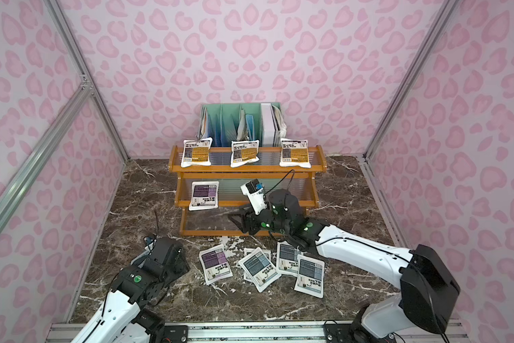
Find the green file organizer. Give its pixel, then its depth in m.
(264, 123), 0.976 m
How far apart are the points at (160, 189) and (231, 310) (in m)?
0.58
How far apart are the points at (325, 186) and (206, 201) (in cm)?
56.3
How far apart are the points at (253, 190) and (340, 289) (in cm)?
47.6
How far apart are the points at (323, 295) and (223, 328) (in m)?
0.34
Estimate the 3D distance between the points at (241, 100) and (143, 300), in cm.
81.3
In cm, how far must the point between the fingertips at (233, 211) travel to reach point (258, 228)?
10.4
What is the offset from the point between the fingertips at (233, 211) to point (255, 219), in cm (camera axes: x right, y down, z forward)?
6.0, 1.3, -8.5
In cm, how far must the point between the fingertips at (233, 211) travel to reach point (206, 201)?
12.4
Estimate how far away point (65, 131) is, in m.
0.80
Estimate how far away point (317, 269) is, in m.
0.88
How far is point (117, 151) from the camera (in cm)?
120.8
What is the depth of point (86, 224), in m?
0.98
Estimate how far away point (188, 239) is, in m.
0.96
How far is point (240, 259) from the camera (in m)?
0.91
